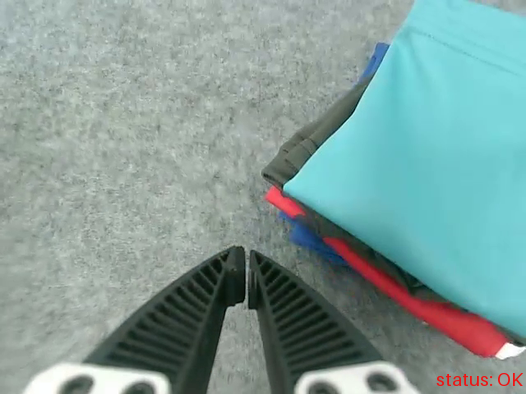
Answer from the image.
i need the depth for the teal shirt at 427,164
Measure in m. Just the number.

0.182

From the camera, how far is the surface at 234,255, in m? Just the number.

0.126

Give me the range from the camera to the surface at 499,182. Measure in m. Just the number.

0.176

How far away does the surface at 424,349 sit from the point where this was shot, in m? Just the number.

0.228

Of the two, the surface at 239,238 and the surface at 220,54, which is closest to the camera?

surface at 239,238

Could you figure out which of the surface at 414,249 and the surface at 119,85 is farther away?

surface at 119,85

